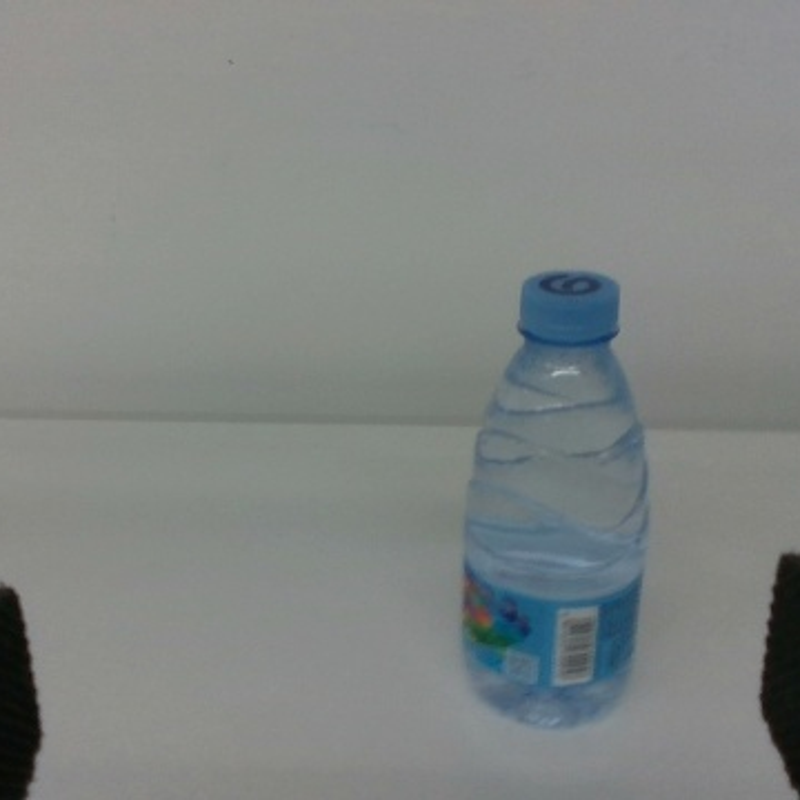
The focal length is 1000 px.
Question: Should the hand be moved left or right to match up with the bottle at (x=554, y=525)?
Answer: right

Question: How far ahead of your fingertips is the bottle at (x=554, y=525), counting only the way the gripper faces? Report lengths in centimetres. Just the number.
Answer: 20.4

